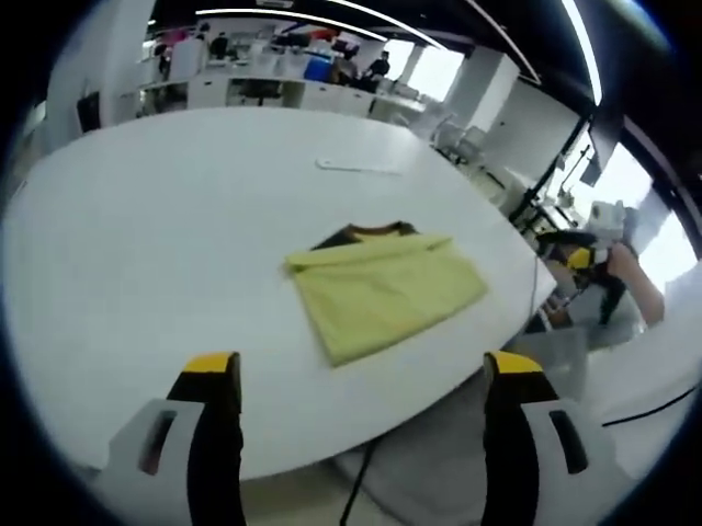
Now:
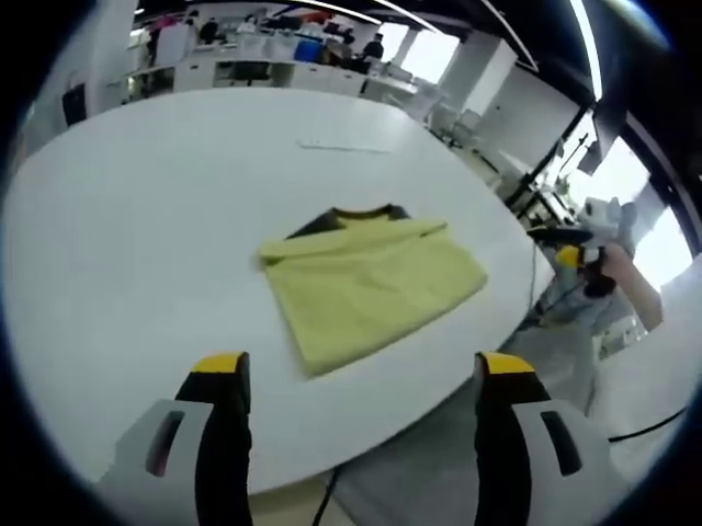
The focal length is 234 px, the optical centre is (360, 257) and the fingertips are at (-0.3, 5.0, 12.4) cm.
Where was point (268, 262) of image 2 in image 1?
[296, 270]
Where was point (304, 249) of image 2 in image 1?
[327, 259]
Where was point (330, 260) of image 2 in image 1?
[350, 269]
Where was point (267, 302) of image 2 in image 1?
[293, 305]
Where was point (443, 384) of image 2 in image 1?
[451, 376]
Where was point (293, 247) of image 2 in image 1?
[317, 257]
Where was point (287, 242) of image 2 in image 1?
[312, 253]
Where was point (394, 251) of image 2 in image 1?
[405, 262]
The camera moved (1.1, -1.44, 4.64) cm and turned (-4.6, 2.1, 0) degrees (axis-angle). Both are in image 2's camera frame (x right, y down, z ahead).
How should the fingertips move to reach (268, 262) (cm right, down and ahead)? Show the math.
Same point in image 1: (296, 270)
Lens distortion: too large to triangulate
Depth ≈ 28.2 cm
Right of the camera ≈ -11.8 cm
Down from the camera ≈ 0.6 cm
From the fingertips = (right, down, depth) - fingertips = (-11.8, 0.6, 28.2) - (-0.3, 5.0, 12.4) = (-11.5, -4.4, 15.8) cm
Between the fingers? no
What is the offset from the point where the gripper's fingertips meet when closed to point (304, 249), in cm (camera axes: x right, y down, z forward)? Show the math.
Same point in image 1: (327, 259)
Lens distortion: too large to triangulate
Depth ≈ 30.8 cm
Right of the camera ≈ -7.6 cm
Down from the camera ≈ -1.1 cm
From the fingertips = (right, down, depth) - fingertips = (-7.6, -1.1, 30.8) - (-0.3, 5.0, 12.4) = (-7.3, -6.1, 18.4) cm
Between the fingers? no
